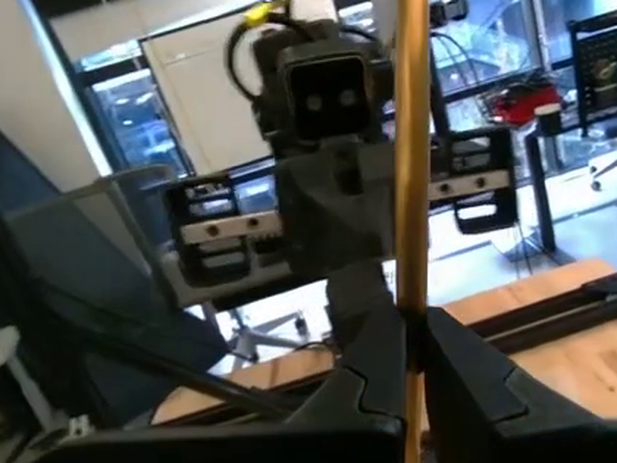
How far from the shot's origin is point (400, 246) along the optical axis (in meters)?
0.093

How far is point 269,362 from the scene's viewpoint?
79.3 cm

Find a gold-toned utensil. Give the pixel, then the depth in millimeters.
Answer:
[412, 125], 88 millimeters

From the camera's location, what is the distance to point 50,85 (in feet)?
10.168

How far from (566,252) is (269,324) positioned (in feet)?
5.587

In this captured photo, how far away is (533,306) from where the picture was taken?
65.5 centimetres

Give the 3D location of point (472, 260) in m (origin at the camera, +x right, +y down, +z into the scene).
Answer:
(0.989, 0.177, 2.760)

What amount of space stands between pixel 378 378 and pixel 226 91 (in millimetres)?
3163

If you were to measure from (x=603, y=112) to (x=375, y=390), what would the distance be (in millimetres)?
2352

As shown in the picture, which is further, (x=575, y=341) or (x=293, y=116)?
(x=575, y=341)

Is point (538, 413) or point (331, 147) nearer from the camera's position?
point (538, 413)

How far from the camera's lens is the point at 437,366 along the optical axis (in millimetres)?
79

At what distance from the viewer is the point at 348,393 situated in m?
0.064

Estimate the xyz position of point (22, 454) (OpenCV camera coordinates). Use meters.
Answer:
(-1.348, 1.069, 2.450)

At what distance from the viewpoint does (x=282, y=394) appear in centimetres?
66.0

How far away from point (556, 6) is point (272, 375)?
11.560ft

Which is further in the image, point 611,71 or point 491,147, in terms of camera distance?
point 611,71

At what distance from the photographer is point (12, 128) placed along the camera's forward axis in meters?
3.090
